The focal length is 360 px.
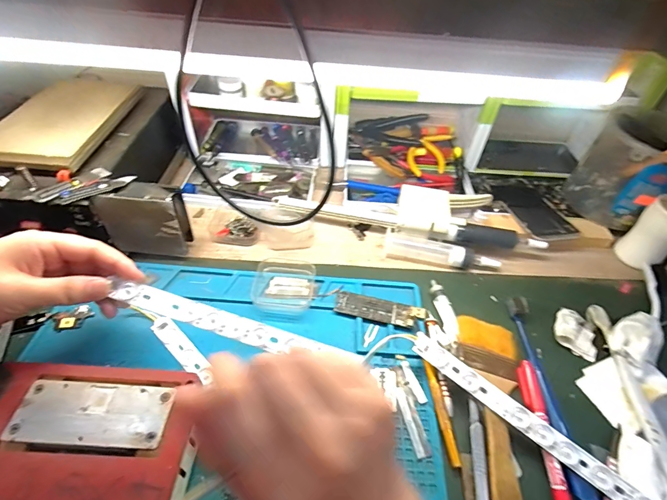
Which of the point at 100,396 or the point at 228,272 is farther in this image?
the point at 228,272

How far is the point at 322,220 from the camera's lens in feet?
1.524

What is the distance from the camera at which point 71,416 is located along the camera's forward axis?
243 mm

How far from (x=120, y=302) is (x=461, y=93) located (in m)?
0.457

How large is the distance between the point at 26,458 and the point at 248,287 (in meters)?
0.211

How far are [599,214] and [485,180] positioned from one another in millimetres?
154

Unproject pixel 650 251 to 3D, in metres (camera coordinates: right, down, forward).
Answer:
(0.380, 0.002, 0.430)

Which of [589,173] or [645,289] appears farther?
[589,173]

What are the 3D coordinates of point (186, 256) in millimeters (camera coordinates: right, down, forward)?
(-171, 7, 418)

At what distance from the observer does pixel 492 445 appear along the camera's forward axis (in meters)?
0.291

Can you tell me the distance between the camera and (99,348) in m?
0.343

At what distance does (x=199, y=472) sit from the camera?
274 mm

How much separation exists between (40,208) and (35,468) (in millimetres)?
239

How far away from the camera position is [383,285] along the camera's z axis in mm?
406

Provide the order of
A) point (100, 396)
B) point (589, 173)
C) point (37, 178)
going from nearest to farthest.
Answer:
point (100, 396)
point (37, 178)
point (589, 173)

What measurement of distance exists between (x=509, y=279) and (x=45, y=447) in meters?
0.450

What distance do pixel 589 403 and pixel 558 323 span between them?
80mm

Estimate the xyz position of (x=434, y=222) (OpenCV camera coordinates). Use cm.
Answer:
(11.9, -3.2, 42.2)

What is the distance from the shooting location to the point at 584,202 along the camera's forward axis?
476 mm

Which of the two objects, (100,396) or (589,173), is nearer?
(100,396)

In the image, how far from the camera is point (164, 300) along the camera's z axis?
0.292m

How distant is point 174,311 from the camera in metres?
0.287

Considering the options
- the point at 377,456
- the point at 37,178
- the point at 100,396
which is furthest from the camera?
the point at 37,178
